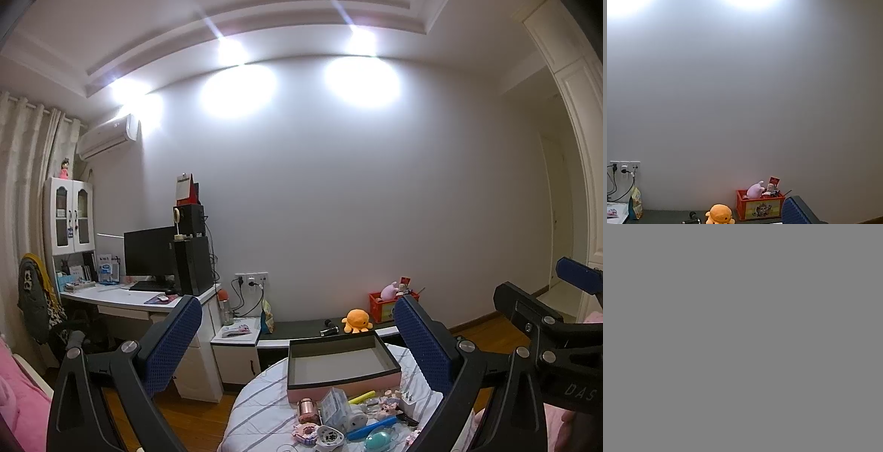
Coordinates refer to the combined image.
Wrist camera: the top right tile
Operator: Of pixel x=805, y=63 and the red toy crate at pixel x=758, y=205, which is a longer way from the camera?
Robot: pixel x=805, y=63
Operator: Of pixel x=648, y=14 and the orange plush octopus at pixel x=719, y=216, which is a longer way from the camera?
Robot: pixel x=648, y=14
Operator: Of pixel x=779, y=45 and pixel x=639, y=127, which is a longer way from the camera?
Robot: pixel x=779, y=45
